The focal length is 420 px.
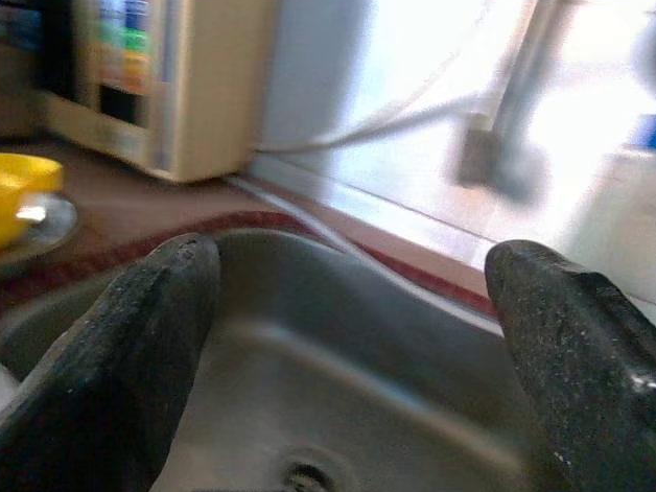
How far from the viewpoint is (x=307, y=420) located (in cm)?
43.7

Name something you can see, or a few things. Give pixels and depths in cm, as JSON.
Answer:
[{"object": "sink basin", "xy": [308, 400], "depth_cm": 45.6}]

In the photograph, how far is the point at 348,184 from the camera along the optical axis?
52.3 centimetres

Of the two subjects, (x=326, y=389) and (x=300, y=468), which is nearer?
(x=300, y=468)

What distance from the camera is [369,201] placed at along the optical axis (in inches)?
20.35

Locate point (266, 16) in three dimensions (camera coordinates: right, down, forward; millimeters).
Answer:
(-70, -263, 473)

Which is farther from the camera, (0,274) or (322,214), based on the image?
(322,214)

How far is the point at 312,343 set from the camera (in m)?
0.491

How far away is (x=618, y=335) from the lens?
63 mm

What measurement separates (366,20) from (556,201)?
28.3cm

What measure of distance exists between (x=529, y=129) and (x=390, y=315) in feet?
0.769

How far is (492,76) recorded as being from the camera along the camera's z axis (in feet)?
1.361

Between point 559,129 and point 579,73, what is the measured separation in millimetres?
51

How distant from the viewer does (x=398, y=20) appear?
44.6 cm

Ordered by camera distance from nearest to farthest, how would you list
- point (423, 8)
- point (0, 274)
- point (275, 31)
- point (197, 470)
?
point (0, 274)
point (197, 470)
point (423, 8)
point (275, 31)

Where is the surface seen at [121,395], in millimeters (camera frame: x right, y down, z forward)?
(-29, 21, 59)

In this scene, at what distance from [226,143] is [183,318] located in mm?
436

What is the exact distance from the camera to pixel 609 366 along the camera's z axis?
2.42 inches
